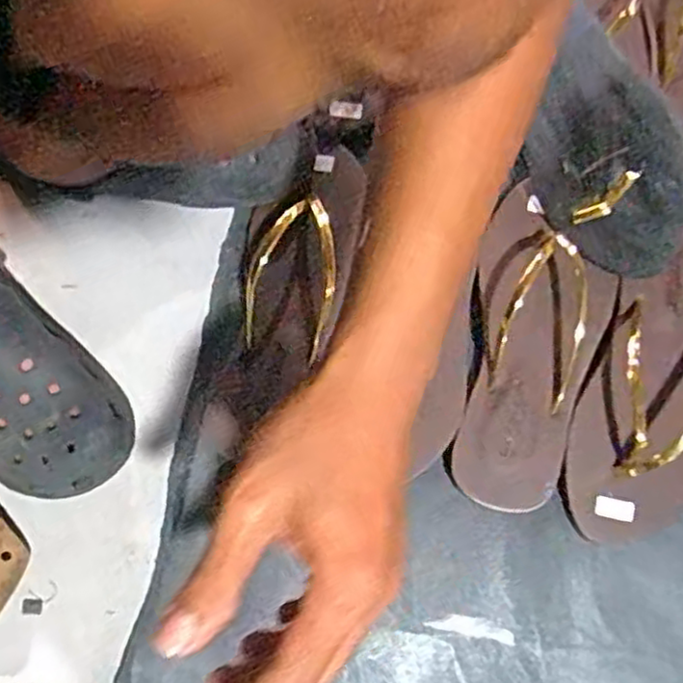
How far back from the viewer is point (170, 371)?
516mm

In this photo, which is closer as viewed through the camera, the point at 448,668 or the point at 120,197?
the point at 448,668

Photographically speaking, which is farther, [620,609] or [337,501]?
[620,609]

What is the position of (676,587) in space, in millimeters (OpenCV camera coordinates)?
(216, 159, 467)

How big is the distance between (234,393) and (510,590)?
0.227 meters

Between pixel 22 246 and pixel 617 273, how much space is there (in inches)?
16.65

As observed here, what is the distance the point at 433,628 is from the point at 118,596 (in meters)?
0.212

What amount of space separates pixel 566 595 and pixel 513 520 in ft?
0.188

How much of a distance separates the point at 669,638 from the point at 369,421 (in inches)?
12.36

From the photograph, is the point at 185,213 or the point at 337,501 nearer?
the point at 337,501

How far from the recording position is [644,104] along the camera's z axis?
17.55 inches

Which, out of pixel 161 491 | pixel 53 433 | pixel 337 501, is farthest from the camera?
pixel 161 491

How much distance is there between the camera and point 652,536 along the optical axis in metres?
0.469

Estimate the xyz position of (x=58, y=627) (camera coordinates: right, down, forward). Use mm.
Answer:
(-192, 193, 467)

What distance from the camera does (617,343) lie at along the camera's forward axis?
475 mm

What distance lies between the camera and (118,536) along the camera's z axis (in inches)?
19.30

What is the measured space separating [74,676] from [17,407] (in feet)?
0.602

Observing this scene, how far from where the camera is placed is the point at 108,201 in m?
0.541

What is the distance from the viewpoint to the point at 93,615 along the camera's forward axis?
0.472 meters

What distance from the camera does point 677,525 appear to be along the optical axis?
47.0 cm

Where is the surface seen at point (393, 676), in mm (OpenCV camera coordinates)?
(33, 216, 454)

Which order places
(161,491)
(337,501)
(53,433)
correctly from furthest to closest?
(161,491) → (53,433) → (337,501)

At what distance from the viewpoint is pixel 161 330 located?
1.718 ft
